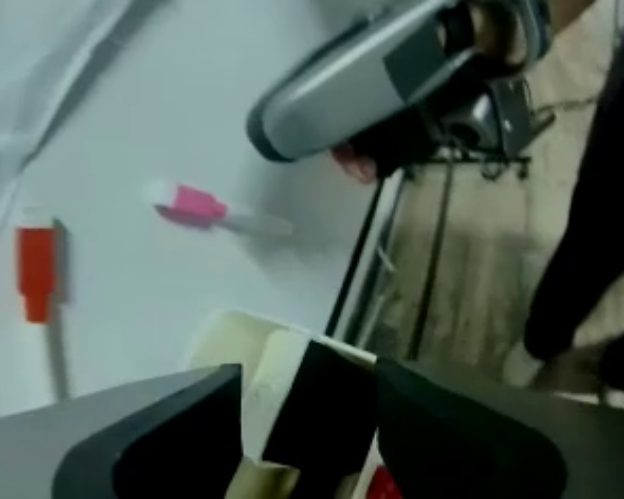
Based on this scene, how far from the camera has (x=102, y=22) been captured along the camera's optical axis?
0.320ft

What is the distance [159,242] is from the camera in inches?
5.97

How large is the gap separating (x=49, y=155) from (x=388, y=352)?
3.681 feet

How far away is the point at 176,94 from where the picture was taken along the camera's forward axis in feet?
0.483

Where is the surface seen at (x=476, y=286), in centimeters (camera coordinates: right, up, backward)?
(57.6, -13.9, -106.4)

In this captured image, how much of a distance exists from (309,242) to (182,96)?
6.07 inches

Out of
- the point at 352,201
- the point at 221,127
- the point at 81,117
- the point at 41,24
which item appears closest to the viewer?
the point at 41,24

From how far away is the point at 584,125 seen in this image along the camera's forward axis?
1.132m

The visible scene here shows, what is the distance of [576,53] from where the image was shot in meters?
1.377

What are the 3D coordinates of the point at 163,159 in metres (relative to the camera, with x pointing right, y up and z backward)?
(-0.075, 0.045, -0.148)

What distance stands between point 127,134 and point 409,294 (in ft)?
3.782

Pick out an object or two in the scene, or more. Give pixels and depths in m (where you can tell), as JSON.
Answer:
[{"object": "eraser", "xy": [324, 407]}, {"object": "box", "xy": [231, 349]}, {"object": "red clip", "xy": [37, 271], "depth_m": 0.095}]

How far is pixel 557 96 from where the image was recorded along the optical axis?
1.330 metres

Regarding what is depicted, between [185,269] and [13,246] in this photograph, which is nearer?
[13,246]

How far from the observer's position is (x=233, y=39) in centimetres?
17.1

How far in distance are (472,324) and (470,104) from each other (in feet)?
3.388

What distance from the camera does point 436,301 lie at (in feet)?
3.635

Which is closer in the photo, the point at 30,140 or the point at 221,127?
the point at 30,140
